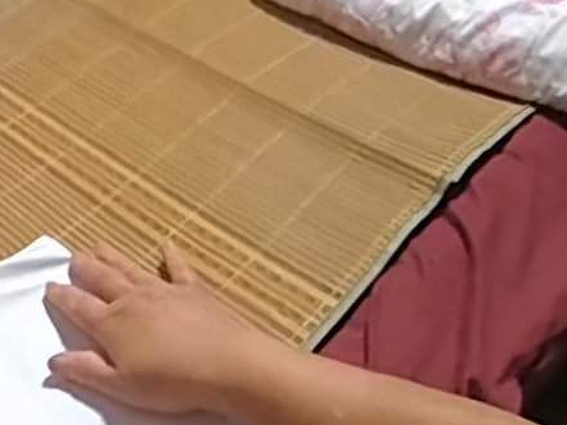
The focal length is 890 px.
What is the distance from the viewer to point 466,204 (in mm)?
698

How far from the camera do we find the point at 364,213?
693 millimetres

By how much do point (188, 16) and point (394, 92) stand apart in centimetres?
23.7

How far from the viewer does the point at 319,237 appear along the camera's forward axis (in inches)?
26.98

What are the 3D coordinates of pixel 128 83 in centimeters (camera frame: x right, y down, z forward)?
(-14.5, -12.0, 82.8)

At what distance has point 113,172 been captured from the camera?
753 millimetres

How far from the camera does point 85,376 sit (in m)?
0.585

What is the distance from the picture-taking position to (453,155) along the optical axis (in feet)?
2.329

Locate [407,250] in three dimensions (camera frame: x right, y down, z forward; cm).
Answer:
(9.1, 2.8, 66.8)

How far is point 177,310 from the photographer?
58.5cm

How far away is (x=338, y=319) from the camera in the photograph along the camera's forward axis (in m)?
0.635

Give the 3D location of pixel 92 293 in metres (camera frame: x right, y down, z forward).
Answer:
(-0.134, 0.057, 0.620)

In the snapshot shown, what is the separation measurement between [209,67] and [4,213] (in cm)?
23.6

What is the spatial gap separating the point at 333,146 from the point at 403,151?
59 millimetres

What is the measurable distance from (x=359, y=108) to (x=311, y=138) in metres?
0.052

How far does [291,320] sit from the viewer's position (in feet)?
2.075
